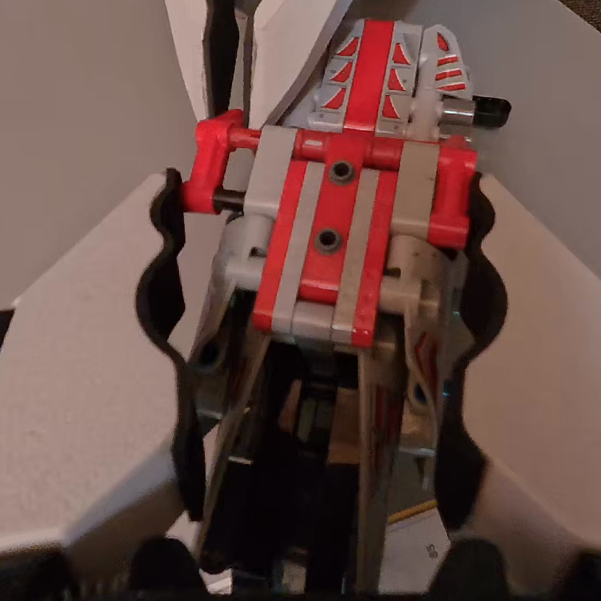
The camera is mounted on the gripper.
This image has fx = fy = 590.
range to the spot at pixel (46, 469) (inches): 3
depth at the spot at pixel (317, 334) (inches): 5
the spot at pixel (253, 436) z-depth (inches): 5
more distant of the spot at pixel (232, 548) / the spot at pixel (84, 113): spot at pixel (84, 113)
lens-to-spot at pixel (280, 72) distance (inches): 5
